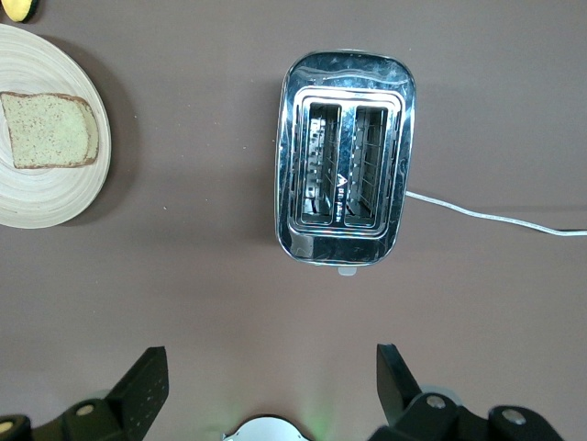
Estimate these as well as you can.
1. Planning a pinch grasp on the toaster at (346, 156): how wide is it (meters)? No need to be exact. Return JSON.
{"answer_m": 0.15}
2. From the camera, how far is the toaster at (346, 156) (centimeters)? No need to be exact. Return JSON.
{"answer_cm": 41}
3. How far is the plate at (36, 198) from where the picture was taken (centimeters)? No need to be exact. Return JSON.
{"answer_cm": 58}
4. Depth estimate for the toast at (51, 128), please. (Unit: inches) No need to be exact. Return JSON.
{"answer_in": 22}
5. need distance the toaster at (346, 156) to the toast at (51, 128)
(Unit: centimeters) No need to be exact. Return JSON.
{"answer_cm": 46}
